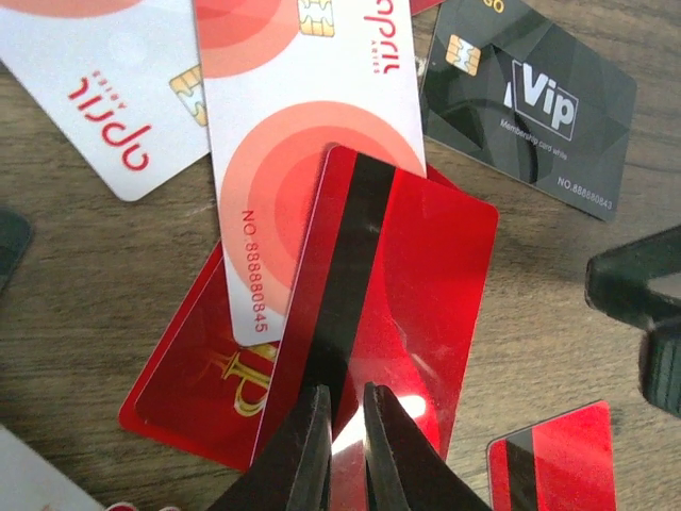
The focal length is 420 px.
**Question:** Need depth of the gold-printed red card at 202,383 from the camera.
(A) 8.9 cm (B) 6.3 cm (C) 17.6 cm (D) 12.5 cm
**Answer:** (A)

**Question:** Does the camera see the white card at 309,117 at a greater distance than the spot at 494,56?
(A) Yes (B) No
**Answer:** (B)

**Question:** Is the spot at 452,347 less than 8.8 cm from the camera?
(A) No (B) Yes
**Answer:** (A)

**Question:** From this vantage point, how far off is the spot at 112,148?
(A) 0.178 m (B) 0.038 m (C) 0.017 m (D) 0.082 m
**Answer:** (D)

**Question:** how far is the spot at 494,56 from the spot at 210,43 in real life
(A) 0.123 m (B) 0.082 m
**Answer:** (B)

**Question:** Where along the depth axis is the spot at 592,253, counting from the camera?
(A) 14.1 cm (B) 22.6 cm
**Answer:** (A)

